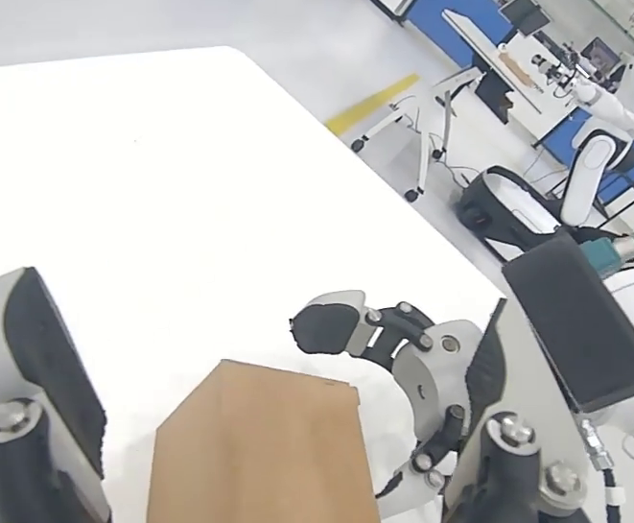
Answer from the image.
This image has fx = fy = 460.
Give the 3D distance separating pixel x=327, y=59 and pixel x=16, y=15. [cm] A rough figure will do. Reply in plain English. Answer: As the crow flies, pixel x=327, y=59 to pixel x=16, y=15 is 215 centimeters.
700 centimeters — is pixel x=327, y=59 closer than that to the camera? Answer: Yes
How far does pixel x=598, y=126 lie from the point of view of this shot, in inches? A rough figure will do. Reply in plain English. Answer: Seen from the camera, pixel x=598, y=126 lies at a depth of 98 inches.
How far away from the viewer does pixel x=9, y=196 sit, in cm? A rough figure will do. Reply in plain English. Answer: Seen from the camera, pixel x=9, y=196 lies at a depth of 28 centimeters.
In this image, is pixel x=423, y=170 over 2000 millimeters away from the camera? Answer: Yes
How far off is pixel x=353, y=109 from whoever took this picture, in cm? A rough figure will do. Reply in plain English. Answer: In this image, the depth of pixel x=353, y=109 is roughly 284 centimeters.
